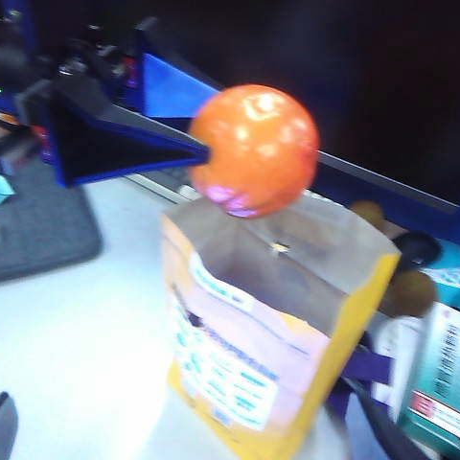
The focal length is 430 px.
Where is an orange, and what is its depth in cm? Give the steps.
Pixel: (260, 134)
Opposite edges: (254, 85), (254, 217)
Size in pixels = 217 - 85 = 132 px
True size ~ 7.3 cm
Depth = focal length * true size / size in pixels = 430 * 7.3 / 132 = 23.8 cm
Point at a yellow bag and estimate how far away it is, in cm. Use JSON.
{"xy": [274, 294], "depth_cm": 41.9}
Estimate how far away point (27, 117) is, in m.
0.220
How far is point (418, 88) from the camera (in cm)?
48.3
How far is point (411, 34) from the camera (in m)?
0.456
